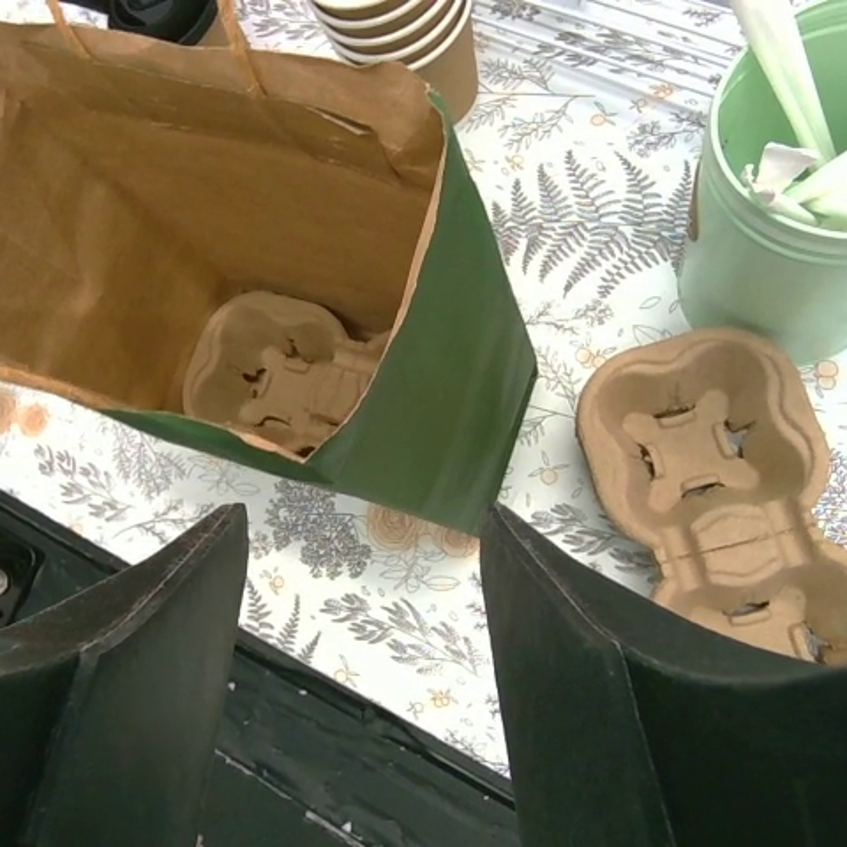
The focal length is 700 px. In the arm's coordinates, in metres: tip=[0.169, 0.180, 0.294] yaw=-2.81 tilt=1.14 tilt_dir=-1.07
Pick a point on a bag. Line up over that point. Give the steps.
Bag: pixel (94, 186)
Where the gripper would land: (532, 570)
Error right in the picture ≈ -0.179 m
Error up in the picture ≈ 0.181 m
Picture right, in the arm's axes = (cos(yaw), sin(yaw)) = (cos(-2.81), sin(-2.81)) = (-0.946, -0.326)
Picture up, in the arm's axes = (-sin(yaw), cos(yaw)) = (0.326, -0.946)
Move = error right × picture right + error up × picture up = -0.179 × (-0.946, -0.326) + 0.181 × (0.326, -0.946) = (0.228, -0.113) m
New position = tip + move = (0.169, 0.180) + (0.228, -0.113) = (0.397, 0.067) m
Distance to move = √(0.228² + (-0.113)²) = 0.254 m
Lined up before the move (within 0.02 m)? 0.254 ≥ 0.02, so no
